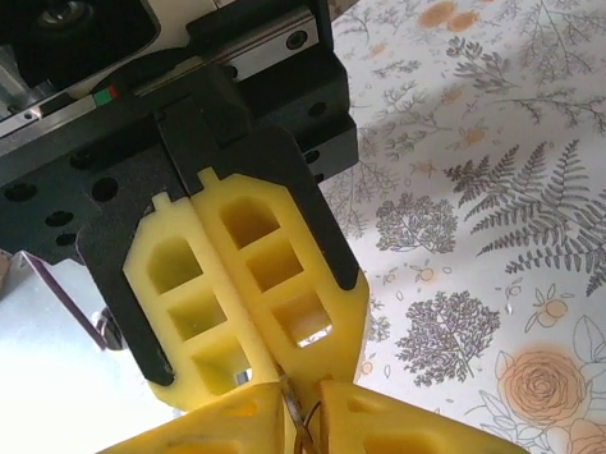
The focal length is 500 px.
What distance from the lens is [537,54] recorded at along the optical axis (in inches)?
15.57

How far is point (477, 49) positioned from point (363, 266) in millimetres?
229

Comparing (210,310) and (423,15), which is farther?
(423,15)

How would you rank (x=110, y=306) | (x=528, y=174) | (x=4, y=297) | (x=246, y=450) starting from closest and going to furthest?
1. (x=246, y=450)
2. (x=110, y=306)
3. (x=528, y=174)
4. (x=4, y=297)

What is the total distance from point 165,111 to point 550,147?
0.297m

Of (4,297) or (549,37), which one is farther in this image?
(4,297)

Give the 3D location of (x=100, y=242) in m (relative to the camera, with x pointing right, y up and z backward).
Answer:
(-0.046, -0.003, -0.112)

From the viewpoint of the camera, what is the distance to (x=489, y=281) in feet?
0.999

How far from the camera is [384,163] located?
16.50 inches

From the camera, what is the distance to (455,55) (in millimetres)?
452

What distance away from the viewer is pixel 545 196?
0.317 metres

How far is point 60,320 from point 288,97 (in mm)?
479

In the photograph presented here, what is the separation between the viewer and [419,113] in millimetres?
431

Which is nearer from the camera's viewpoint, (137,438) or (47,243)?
(137,438)

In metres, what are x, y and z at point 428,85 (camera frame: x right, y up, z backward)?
(0.113, 0.128, -0.447)

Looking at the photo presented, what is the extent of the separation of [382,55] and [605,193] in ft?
0.946

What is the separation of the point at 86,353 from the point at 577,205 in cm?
43.3

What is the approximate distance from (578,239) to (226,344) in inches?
10.05

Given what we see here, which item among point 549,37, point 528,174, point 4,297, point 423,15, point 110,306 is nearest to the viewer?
point 110,306

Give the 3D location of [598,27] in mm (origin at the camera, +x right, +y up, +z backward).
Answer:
(225, 152, -376)

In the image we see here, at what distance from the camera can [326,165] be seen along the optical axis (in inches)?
7.76

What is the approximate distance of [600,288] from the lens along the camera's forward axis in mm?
267

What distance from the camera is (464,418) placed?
0.267 metres
